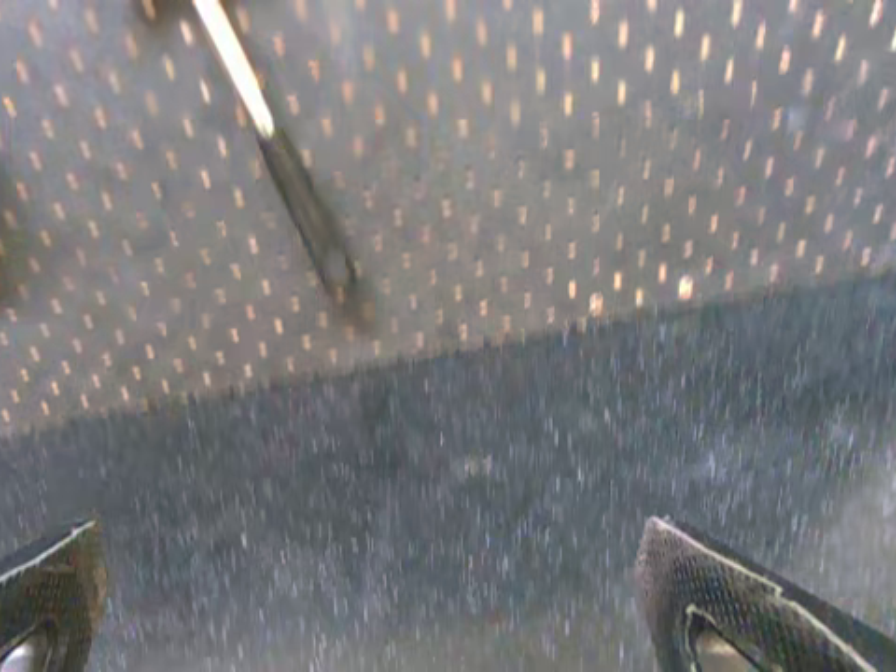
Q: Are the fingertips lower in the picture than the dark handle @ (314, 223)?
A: yes
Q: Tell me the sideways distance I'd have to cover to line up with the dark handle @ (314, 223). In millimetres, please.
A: 34 left
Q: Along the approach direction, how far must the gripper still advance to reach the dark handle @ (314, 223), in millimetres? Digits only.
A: 229
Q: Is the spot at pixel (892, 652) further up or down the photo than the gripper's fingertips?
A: down
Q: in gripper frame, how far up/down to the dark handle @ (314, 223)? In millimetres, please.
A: 21 down
